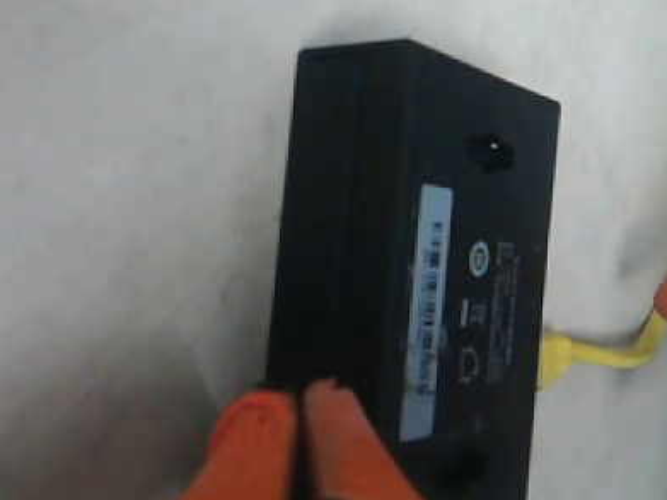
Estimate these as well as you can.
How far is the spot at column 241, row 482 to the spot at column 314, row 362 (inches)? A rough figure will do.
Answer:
Straight line: 2 inches.
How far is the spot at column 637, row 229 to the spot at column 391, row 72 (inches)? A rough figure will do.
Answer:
Straight line: 6 inches.
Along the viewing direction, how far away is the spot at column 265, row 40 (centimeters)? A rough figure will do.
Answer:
The depth is 13 centimeters.
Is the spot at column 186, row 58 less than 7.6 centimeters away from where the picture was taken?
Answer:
no
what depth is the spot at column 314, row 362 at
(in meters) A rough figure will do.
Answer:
That's 0.13 meters.
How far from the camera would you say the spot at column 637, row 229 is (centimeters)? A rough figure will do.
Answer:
Depth: 26 centimeters.
